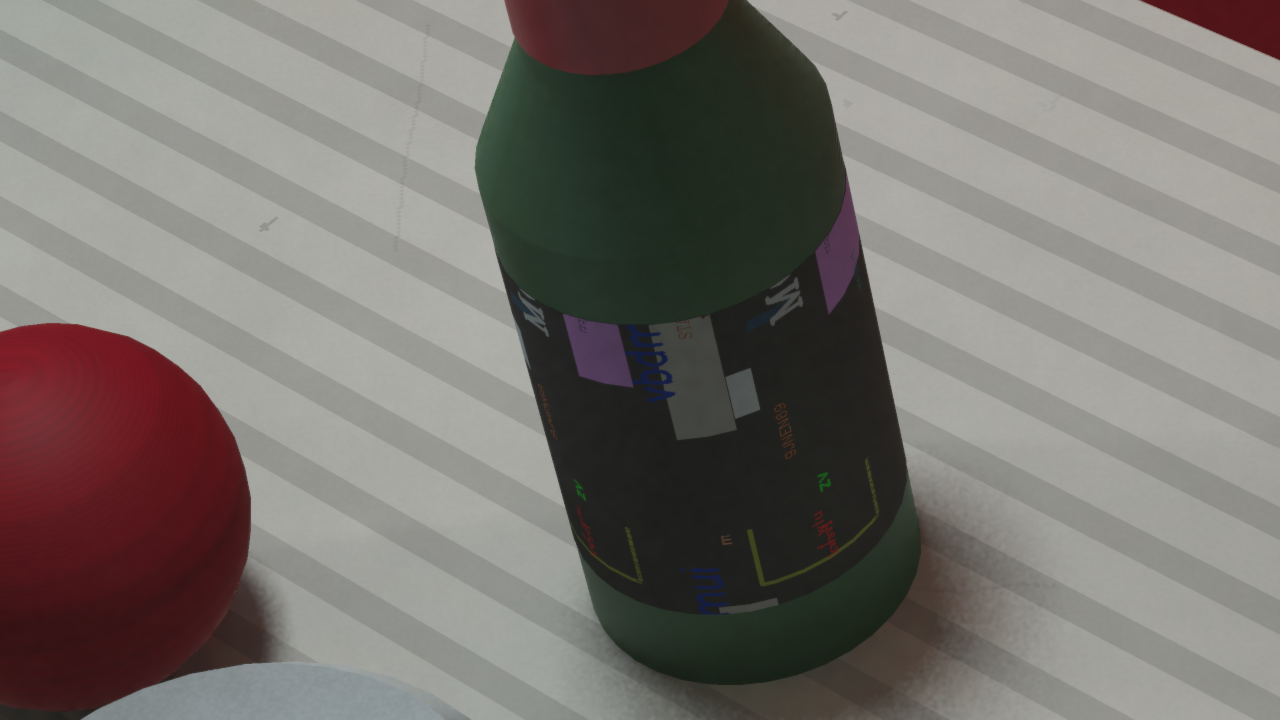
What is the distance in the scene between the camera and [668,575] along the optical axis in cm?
72.1

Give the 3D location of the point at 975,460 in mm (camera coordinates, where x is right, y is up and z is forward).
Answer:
(50, -15, 759)

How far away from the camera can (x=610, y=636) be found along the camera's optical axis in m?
0.746

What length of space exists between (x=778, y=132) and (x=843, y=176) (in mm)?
21

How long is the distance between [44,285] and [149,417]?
10.7 centimetres

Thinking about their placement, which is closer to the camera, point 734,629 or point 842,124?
point 734,629

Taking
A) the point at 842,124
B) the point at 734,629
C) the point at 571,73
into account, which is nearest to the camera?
the point at 571,73

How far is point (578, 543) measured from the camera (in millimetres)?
737

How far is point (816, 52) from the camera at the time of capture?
835mm

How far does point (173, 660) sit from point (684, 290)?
4.17 inches

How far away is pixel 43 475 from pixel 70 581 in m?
0.015

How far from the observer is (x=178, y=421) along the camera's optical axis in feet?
2.394

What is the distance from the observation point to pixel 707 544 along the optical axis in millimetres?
715

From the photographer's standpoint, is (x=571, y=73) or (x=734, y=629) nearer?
(x=571, y=73)

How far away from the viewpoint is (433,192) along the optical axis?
0.827m

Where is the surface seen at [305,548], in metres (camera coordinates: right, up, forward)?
(-0.051, -0.029, 0.772)

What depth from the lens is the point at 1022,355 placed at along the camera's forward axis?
0.774 metres

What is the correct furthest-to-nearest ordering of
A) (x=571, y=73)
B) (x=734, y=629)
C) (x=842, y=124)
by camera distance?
(x=842, y=124) → (x=734, y=629) → (x=571, y=73)

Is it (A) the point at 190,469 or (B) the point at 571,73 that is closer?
(B) the point at 571,73

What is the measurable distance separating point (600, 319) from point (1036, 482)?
0.095m

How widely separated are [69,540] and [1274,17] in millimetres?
399

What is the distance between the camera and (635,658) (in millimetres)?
742

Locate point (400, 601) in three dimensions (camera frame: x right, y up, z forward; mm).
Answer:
(-36, -36, 760)
